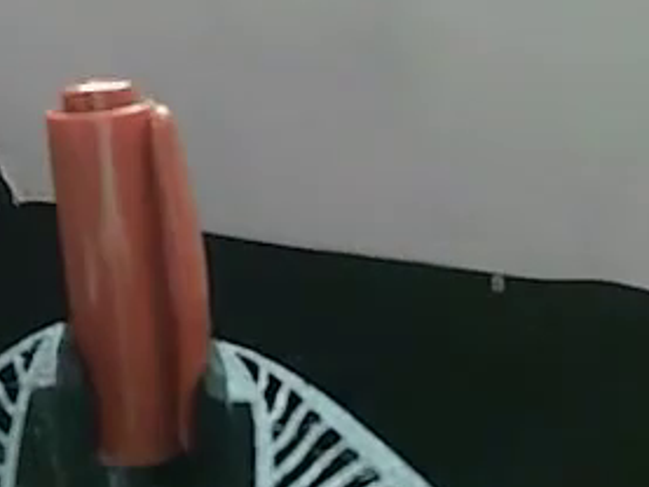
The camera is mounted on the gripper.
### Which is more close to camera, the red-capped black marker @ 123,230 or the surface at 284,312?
red-capped black marker @ 123,230

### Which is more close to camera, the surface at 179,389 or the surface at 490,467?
surface at 179,389

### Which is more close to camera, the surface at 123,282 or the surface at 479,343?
surface at 123,282

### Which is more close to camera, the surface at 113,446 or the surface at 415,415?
surface at 113,446

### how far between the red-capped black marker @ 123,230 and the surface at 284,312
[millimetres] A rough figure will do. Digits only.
381

